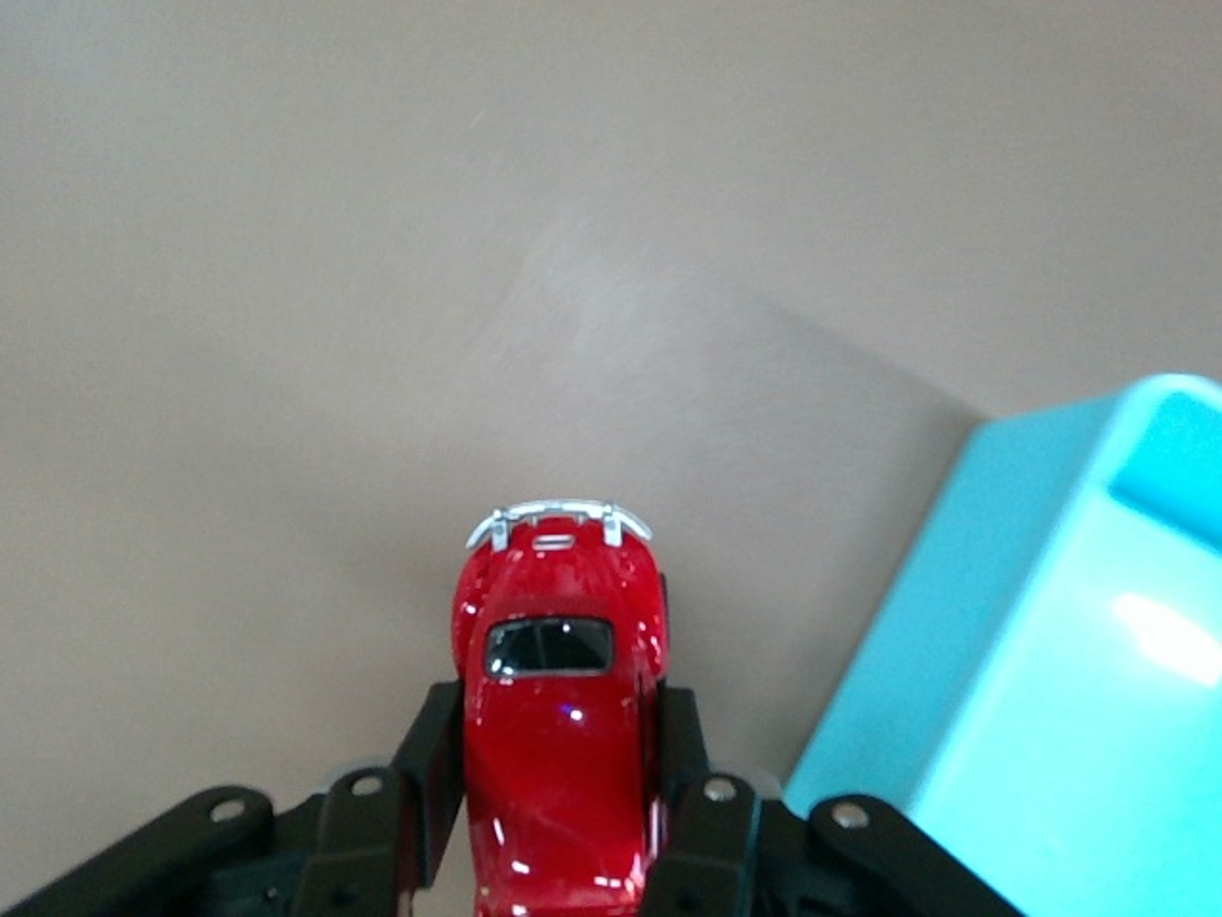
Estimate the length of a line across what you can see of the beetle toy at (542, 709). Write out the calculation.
Physical size ≈ 3.6 cm
Opposite edges: (463, 709), (655, 709)
Size in pixels = 655 - 463 = 192 px
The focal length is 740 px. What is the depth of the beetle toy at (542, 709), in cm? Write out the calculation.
Distance = focal length * physical size / size in pixels = 740 * 3.6 / 192 = 13.9 cm
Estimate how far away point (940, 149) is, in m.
0.304
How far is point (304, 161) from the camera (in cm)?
29.7
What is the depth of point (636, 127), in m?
0.300
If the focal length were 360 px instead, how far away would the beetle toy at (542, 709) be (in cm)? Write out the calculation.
Distance = focal length * physical size / size in pixels = 360 * 3.6 / 192 = 6.8 cm
